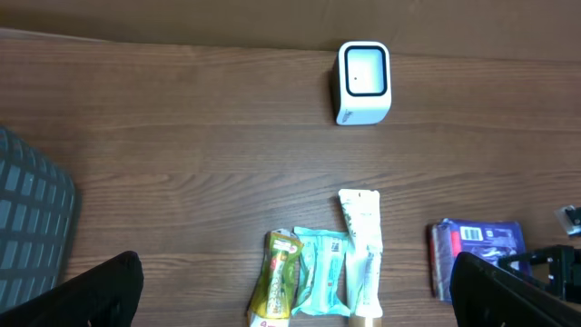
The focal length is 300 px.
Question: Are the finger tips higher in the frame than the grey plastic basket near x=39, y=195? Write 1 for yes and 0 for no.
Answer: 0

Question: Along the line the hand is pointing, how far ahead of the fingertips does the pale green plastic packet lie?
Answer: 21.1 cm

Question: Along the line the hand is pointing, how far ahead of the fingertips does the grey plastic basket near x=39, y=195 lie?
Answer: 21.2 cm

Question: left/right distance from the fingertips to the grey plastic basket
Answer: 28.8 cm to the left

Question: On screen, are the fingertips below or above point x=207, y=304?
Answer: above

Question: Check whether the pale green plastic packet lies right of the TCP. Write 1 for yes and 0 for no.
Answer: 1

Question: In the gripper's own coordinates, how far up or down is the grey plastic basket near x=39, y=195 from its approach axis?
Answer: 10.6 cm down

